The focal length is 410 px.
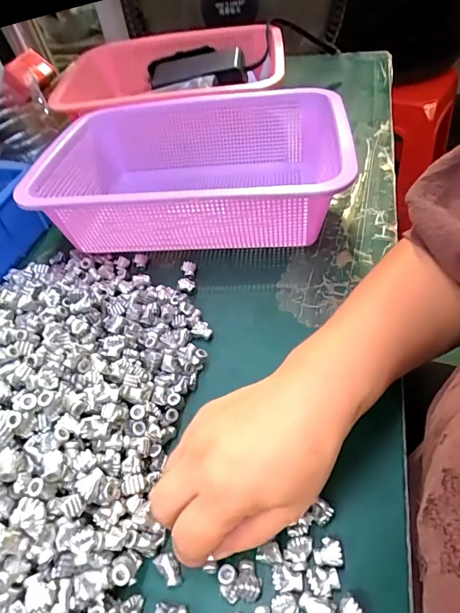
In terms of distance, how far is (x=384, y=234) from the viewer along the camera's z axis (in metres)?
0.411

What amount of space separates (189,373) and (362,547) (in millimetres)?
161

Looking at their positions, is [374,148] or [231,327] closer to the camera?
[231,327]

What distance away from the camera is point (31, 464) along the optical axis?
253mm

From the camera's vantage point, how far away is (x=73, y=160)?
448 millimetres

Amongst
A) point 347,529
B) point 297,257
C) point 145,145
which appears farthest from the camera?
point 145,145

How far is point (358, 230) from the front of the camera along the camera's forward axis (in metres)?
0.418

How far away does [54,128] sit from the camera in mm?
537

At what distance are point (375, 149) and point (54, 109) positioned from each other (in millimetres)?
399

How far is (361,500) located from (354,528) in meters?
0.017

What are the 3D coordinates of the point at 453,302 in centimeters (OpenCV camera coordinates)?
(13.5, -0.2, 25.1)

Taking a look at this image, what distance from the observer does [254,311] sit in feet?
1.207

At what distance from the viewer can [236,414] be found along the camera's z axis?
22.3 cm

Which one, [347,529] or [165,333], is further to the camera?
[165,333]

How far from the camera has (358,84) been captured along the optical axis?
0.615 metres

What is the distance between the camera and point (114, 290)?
37.6 centimetres

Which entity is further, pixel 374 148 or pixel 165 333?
pixel 374 148

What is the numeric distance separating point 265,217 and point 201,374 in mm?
143

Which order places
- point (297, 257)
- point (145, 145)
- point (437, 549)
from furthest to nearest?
point (145, 145) → point (297, 257) → point (437, 549)

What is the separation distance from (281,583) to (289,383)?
0.360ft

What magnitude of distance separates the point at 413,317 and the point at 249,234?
0.579ft

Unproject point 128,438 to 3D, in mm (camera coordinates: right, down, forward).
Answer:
(-67, 87, 273)

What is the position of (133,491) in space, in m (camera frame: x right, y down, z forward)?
(-0.059, 0.113, 0.252)
